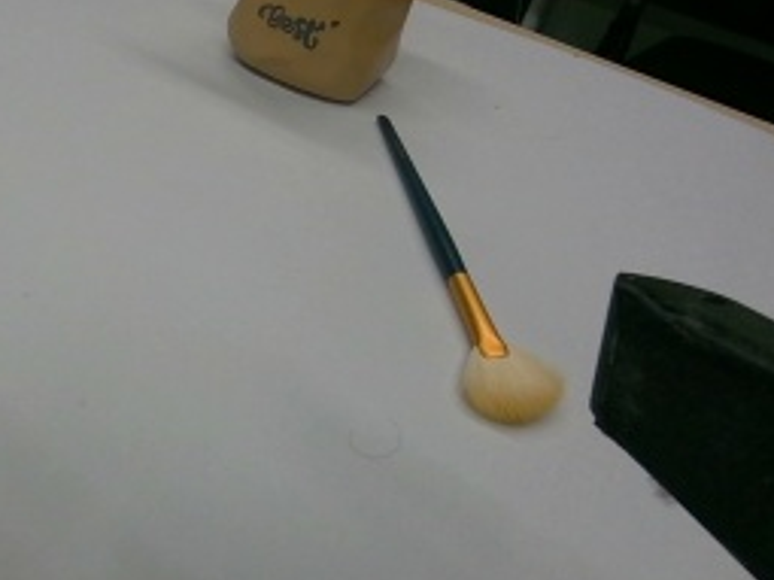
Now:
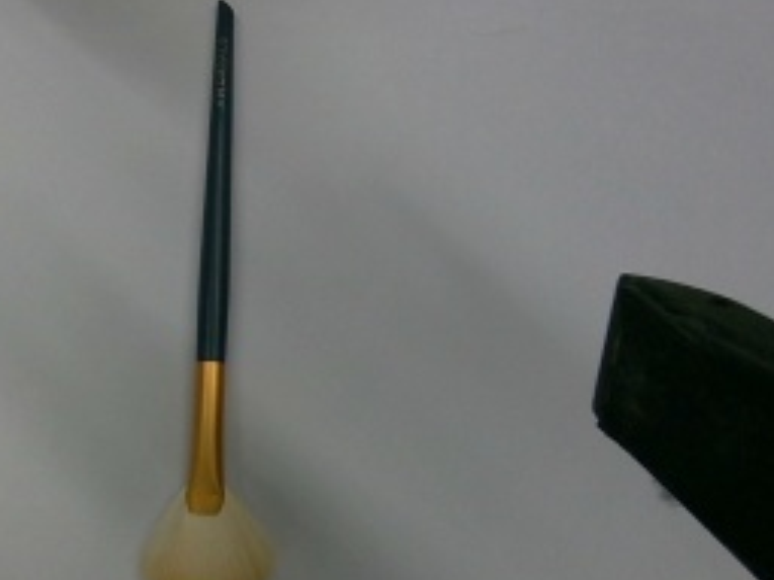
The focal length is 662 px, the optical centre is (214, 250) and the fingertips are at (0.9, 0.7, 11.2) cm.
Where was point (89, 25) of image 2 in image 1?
[298, 126]
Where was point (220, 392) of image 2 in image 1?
[473, 289]
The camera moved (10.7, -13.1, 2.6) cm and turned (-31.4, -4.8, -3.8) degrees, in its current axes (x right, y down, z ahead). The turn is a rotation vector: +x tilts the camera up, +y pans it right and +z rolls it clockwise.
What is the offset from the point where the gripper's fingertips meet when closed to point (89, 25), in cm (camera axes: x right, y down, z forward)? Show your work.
Same point in image 1: (298, 126)
Lens distortion: small
Corrected for the turn = (298, 126) rotated by (31.4, 4.8, 3.8) degrees = (419, -342)
Disparity in y = -342 − 25 = -367 px
Pixels from centre = -342 − 250 = -592 px
Depth = (focal length × move down − pixels from centre × move ahead) / disparity = (662 × (-13.1) − (-592) × 2.6) / (-367) = (-8672.2 − (-1539.2)) / (-367) = -7133 / (-367) = 19.4 cm
Right of the camera = (x − centre x) × depth / focal length = (89 − 214) × 19.4 / 662 = -3.7 cm
Down from the camera = (y − centre y) × depth / focal length = (25 − 250) × 19.4 / 662 = -6.6 cm
Offset = (right, down, depth) − fingertips = (-3.7, -6.6, 19.4) − (0.9, 0.7, 11.2) = (-4.6, -7.3, 8.2) cm
Between the fingers? no
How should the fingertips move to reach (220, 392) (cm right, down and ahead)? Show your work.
Same point in image 1: (473, 289)
Lens distortion: small
Corrected for the turn = (473, 289) rotated by (31.4, 4.8, 3.8) degrees = (588, -85)
Disparity in y = -85 − 392 = -477 px
Pixels from centre = -85 − 250 = -335 px
Depth = (focal length × move down − pixels from centre × move ahead) / disparity = (662 × (-13.1) − (-335) × 2.6) / (-477) = (-8672.2 − (-871)) / (-477) = -7801.2 / (-477) = 16.4 cm
Right of the camera = (x − centre x) × depth / focal length = (220 − 214) × 16.4 / 662 = 0.1 cm
Down from the camera = (y − centre y) × depth / focal length = (392 − 250) × 16.4 / 662 = 3.5 cm
Offset = (right, down, depth) − fingertips = (0.1, 3.5, 16.4) − (0.9, 0.7, 11.2) = (-0.8, 2.8, 5.2) cm
Between the fingers? no
